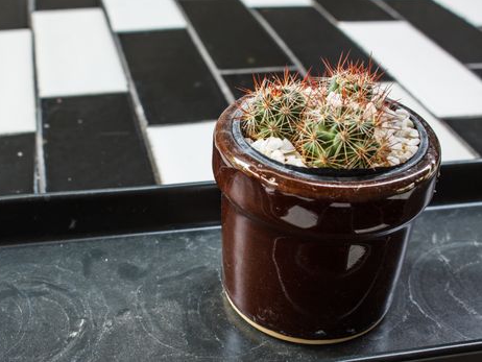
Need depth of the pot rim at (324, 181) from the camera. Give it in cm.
approx. 36.8 cm

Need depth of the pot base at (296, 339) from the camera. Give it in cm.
approx. 41.4 cm

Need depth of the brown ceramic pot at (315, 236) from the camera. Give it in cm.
approx. 37.8 cm

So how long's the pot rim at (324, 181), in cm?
approx. 8.5 cm

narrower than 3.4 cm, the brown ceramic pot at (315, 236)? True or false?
false

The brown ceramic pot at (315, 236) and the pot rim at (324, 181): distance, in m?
approx. 0.024 m

